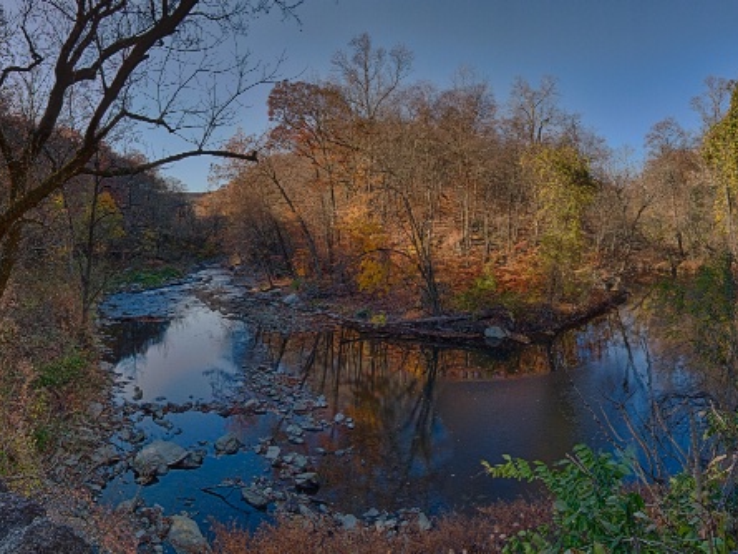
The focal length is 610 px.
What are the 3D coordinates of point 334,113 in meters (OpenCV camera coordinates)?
(-1.43, -6.83, 25.40)

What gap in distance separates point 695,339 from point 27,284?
1456cm

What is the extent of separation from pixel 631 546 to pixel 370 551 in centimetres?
432

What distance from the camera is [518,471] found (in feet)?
13.1

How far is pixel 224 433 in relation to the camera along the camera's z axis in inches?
438

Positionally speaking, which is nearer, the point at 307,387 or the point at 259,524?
the point at 259,524

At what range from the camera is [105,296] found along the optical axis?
23780 mm

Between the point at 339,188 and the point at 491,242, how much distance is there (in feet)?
23.1

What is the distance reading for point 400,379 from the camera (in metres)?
14.6

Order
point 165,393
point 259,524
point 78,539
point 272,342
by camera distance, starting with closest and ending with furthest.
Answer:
point 78,539 → point 259,524 → point 165,393 → point 272,342

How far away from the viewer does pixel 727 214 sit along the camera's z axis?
17050 millimetres

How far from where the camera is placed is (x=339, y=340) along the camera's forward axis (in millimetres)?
18758

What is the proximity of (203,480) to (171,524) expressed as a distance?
151cm

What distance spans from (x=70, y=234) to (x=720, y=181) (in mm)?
17978

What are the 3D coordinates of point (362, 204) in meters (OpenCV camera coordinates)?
(-0.25, -3.06, 25.71)

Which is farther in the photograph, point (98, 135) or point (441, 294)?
point (441, 294)

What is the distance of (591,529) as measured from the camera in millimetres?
3117

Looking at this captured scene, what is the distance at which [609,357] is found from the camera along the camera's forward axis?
15.2 meters

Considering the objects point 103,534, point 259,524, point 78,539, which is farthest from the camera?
point 259,524

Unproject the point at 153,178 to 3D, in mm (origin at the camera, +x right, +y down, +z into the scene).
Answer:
(-11961, -5498, 34188)

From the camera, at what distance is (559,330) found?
1878cm

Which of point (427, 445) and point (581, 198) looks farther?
point (581, 198)

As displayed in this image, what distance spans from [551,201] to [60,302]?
1629cm
